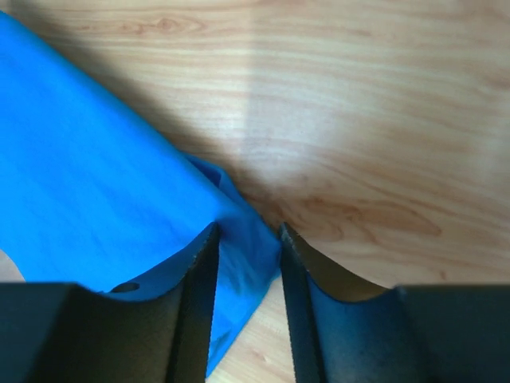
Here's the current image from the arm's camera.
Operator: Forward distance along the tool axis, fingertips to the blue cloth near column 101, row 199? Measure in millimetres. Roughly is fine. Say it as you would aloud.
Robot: Thirty-two millimetres
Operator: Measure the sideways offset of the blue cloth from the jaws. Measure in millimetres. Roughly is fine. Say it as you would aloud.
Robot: Left eighty-eight millimetres
